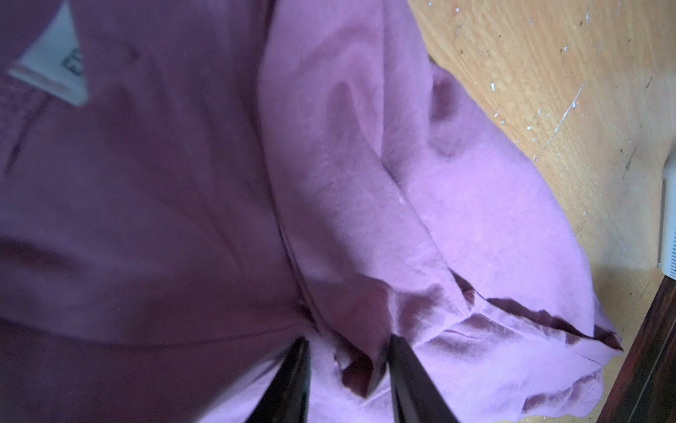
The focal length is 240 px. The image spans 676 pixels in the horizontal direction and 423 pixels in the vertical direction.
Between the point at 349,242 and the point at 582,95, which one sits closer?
the point at 349,242

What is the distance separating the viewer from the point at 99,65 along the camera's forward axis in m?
0.063

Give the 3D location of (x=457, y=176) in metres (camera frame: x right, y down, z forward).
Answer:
(0.059, -0.017, 0.122)

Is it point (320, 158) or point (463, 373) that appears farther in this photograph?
point (463, 373)

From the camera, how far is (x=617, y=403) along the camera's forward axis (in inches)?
20.72

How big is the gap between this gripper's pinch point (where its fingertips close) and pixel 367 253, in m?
0.036

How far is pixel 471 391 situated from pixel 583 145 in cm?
22.2

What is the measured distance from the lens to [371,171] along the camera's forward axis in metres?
0.094

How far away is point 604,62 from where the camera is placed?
7.75 inches

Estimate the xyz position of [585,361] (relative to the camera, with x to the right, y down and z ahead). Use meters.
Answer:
(0.276, 0.159, 0.268)

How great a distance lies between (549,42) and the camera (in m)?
0.156

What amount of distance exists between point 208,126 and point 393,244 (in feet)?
0.267

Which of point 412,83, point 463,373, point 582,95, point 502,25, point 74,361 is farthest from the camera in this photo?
point 582,95

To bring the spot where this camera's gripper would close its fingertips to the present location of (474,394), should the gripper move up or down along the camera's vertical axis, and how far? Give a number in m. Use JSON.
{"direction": "down", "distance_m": 0.084}

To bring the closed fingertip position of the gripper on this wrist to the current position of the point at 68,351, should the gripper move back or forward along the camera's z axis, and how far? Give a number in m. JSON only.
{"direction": "back", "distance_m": 0.027}

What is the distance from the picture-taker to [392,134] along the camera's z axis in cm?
10.2

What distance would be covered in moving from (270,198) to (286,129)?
0.079 ft

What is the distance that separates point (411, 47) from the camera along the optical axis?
9.5 centimetres

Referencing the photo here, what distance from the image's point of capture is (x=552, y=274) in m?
0.202

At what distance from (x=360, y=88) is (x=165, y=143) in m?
0.068

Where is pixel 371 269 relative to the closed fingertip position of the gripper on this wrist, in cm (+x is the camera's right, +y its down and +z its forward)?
(1.2, -2.7, 0.7)

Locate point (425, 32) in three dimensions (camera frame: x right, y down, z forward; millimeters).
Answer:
(39, -78, 110)

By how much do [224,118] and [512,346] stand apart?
0.228m

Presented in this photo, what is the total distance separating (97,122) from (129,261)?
0.038 m

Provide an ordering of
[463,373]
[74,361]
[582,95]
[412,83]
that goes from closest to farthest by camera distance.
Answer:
[74,361] → [412,83] → [463,373] → [582,95]

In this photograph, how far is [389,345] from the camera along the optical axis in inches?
3.42

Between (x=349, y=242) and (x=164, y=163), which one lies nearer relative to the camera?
(x=164, y=163)
